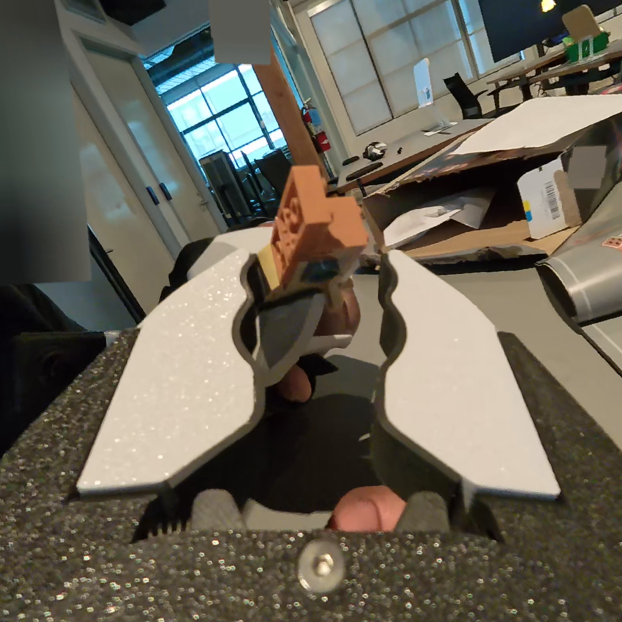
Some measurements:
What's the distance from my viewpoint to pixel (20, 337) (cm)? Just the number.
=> 20
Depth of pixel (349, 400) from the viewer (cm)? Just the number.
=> 30
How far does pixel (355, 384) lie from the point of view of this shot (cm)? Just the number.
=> 31
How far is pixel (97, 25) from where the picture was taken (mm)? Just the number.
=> 3383
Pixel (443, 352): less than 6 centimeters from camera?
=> No.
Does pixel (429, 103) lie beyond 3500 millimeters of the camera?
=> No.
